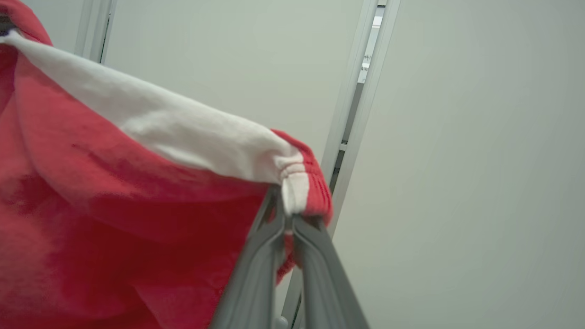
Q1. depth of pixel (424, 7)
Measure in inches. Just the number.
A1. 24.8

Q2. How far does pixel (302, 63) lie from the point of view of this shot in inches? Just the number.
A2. 27.2

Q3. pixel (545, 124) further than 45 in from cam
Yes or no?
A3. no

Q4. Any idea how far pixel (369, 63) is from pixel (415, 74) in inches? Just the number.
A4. 4.4

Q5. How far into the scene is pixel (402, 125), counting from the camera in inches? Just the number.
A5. 25.4

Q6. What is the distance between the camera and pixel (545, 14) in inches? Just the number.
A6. 21.7

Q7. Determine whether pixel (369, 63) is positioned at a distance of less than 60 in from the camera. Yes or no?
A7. yes

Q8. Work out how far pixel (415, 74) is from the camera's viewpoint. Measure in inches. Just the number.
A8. 25.0

